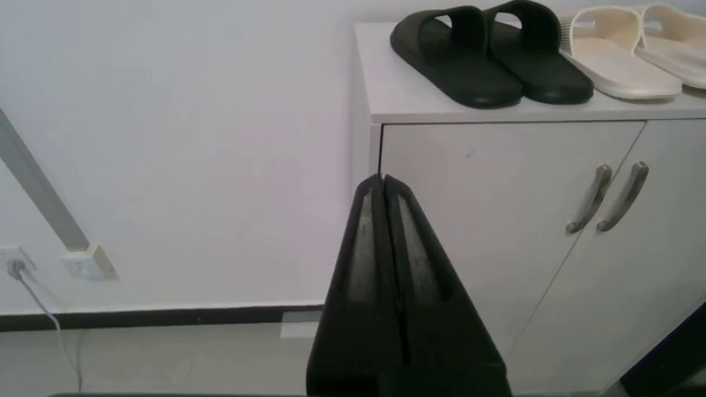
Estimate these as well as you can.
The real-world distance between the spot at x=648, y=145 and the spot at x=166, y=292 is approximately 103.3 cm.
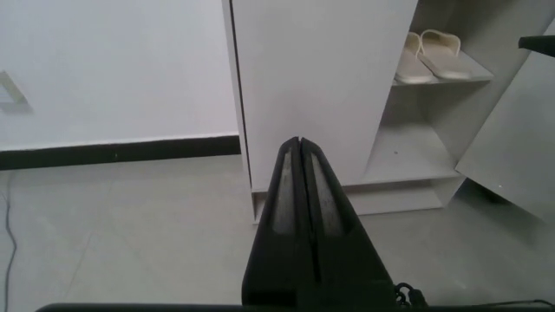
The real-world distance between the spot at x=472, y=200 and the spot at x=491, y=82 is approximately 40.0 cm.
